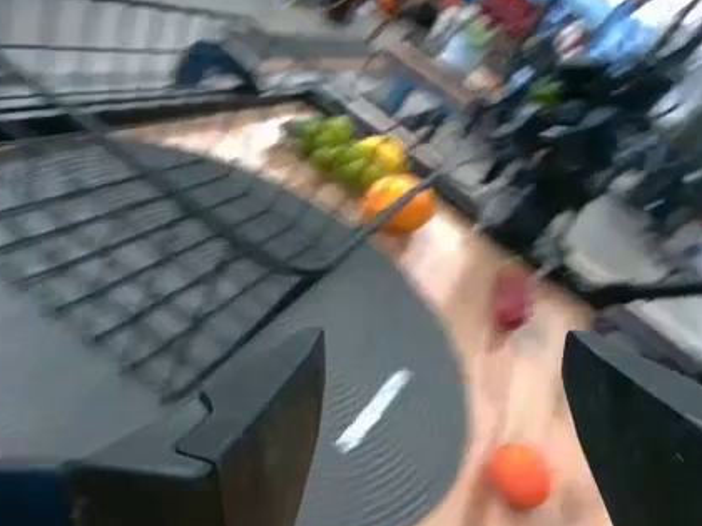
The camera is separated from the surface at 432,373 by 0.419 meters.
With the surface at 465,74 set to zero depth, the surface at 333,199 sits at -1.464 meters.
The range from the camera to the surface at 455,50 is 2.094 meters.
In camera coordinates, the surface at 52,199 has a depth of 0.362 meters.
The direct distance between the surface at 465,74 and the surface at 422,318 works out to 1.778 meters.
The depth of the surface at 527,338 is 0.552 meters.
